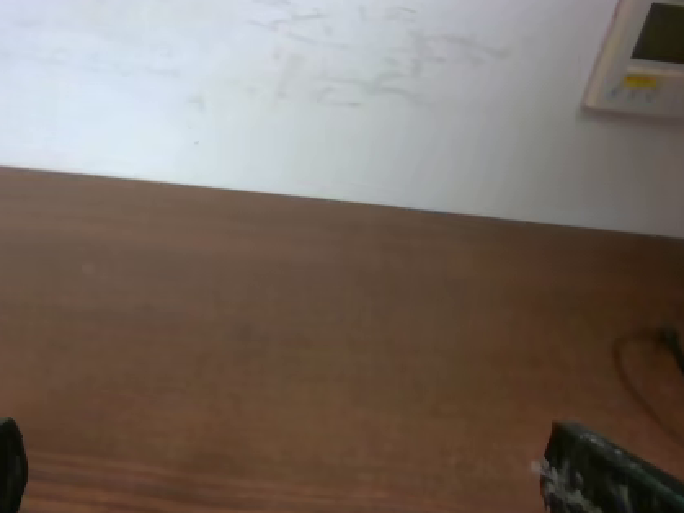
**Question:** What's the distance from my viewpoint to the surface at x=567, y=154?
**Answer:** 63.3 cm

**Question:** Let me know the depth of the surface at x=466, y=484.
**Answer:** 30.6 cm

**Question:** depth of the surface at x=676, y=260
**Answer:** 63.3 cm

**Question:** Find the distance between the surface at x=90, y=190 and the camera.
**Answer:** 55.6 cm

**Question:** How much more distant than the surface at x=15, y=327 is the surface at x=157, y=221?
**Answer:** 17.0 cm

